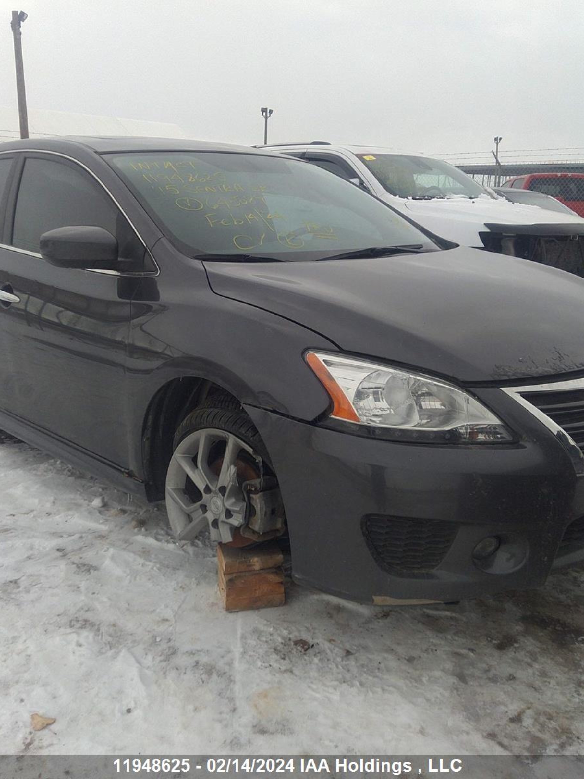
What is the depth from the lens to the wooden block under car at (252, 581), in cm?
244.9
